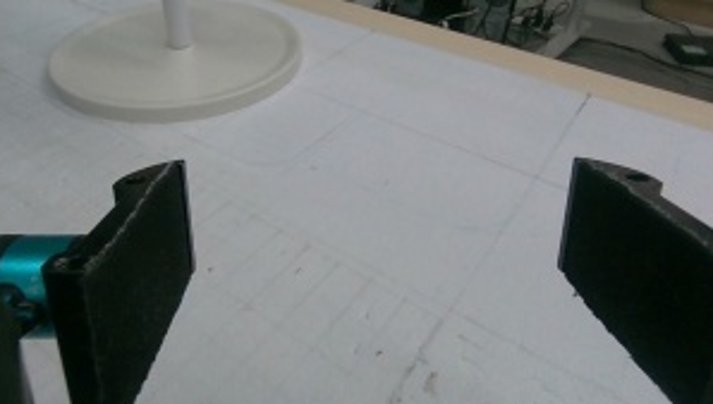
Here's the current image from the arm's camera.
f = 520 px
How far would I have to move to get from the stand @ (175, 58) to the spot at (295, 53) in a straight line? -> around 98 millimetres
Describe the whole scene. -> Two black gripper fingers reach over a white tabletop marked with faint lines and smudges. A round, pale base with an upright pole stands near the top left. Beyond the table's light wooden edge, some dark cables and equipment can be seen in the background.
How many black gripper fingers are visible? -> There are two black gripper fingers.
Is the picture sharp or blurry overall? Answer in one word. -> Blurry
